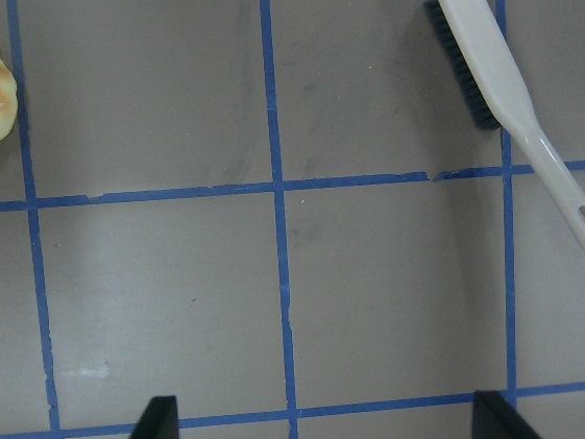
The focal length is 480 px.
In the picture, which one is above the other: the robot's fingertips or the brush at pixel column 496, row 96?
The brush at pixel column 496, row 96.

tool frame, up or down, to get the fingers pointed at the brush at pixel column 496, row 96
Up.

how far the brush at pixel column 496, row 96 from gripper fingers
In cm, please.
37.9 cm.

